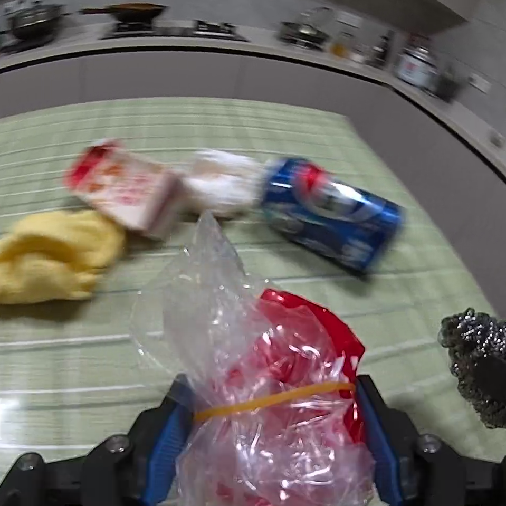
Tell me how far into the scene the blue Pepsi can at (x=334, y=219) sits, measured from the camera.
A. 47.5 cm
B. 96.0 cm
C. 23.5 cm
C.
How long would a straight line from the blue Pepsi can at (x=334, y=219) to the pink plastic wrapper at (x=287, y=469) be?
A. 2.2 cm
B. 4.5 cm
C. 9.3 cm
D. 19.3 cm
D.
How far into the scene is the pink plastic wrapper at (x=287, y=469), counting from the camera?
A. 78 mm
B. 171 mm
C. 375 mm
A.
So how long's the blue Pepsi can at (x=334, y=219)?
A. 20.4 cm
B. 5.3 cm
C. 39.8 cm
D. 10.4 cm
D.
